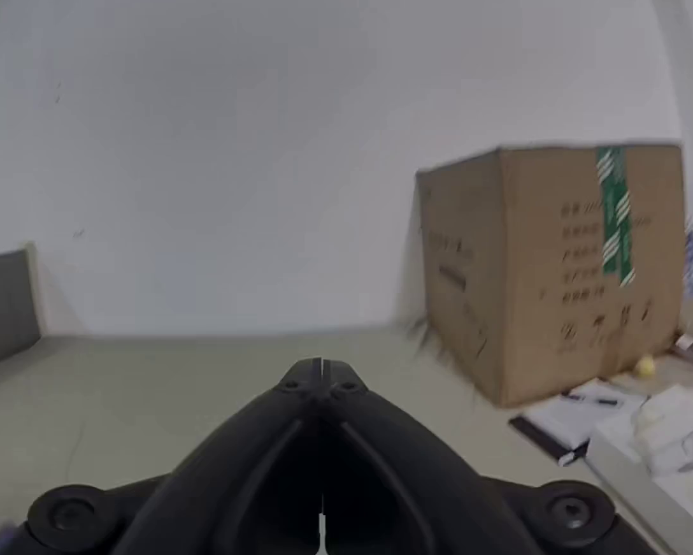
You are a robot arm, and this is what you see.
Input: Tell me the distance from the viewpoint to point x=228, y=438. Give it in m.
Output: 0.073 m
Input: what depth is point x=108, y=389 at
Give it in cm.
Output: 78.4 cm
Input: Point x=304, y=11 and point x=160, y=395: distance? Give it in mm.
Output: 1271 mm
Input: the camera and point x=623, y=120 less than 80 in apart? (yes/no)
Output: yes
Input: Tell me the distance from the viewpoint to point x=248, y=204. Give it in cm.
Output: 114.8 cm
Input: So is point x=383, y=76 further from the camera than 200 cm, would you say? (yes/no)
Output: no
